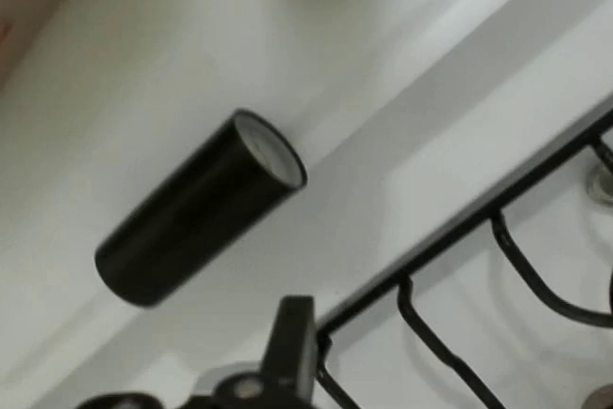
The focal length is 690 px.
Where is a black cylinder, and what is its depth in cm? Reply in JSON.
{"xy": [243, 174], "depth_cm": 26.8}
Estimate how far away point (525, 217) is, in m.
0.346
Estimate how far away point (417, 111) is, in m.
0.324
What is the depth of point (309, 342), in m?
0.141
